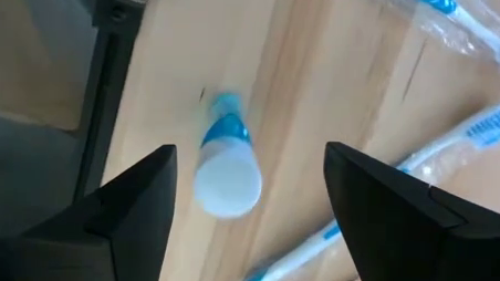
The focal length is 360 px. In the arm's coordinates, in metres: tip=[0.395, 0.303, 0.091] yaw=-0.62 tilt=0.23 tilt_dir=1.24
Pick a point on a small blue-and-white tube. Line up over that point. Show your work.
Small blue-and-white tube: pixel (226, 167)
Where the gripper would land: (258, 159)
Offset right in the picture ≈ -0.010 m
Offset up in the picture ≈ -0.002 m
Picture right, in the arm's axes = (cos(yaw), sin(yaw)) = (cos(-0.62), sin(-0.62)) = (0.814, -0.581)
Picture up, in the arm's axes = (-sin(yaw), cos(yaw)) = (0.581, 0.814)
Move = offset right × picture right + offset up × picture up = -0.010 × (0.814, -0.581) + (-0.002) × (0.581, 0.814) = (-0.009, 0.004) m
New position = tip + move = (0.395, 0.303) + (-0.009, 0.004) = (0.386, 0.307) m
Distance to move = √((-0.009)² + 0.004²) = 0.010 m
Lined up to begin with (within 0.02 m)? 0.010 < 0.02, so yes
